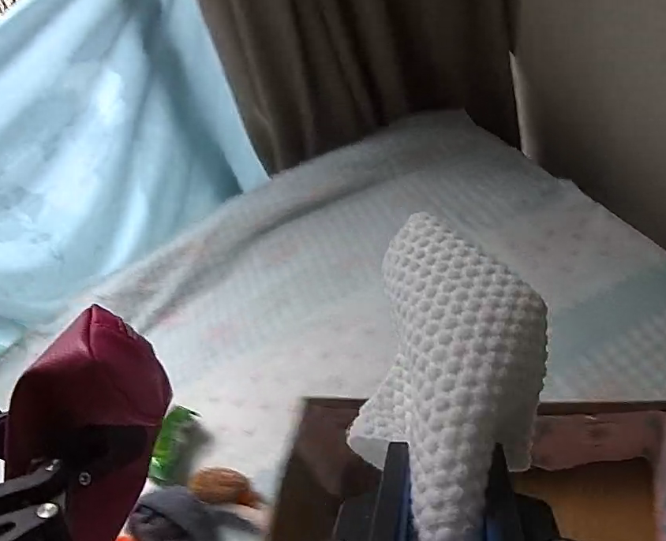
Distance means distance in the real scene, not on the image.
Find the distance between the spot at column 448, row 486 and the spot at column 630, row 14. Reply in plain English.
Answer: Taking depth into account, the spot at column 448, row 486 and the spot at column 630, row 14 are 70.6 cm apart.
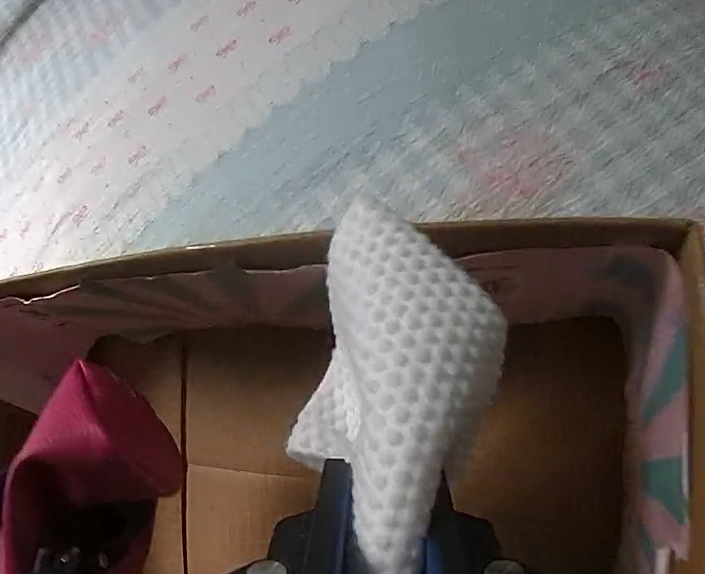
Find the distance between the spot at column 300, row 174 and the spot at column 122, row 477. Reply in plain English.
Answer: Taking depth into account, the spot at column 300, row 174 and the spot at column 122, row 477 are 18.4 cm apart.
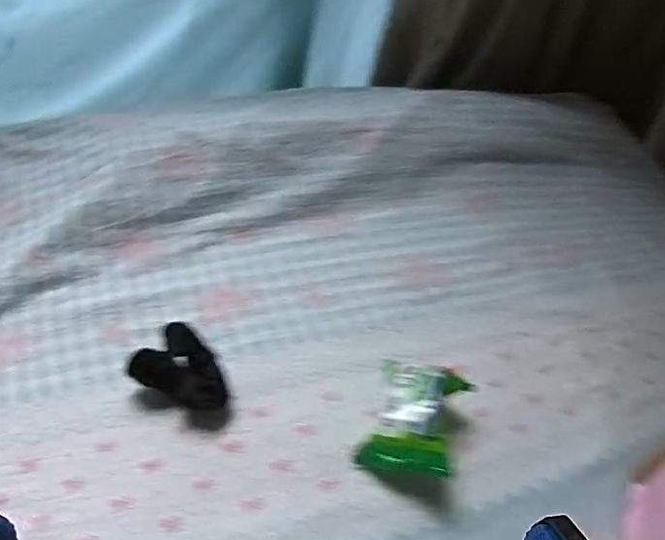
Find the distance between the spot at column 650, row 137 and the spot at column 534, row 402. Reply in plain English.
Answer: Taking depth into account, the spot at column 650, row 137 and the spot at column 534, row 402 are 78.1 cm apart.
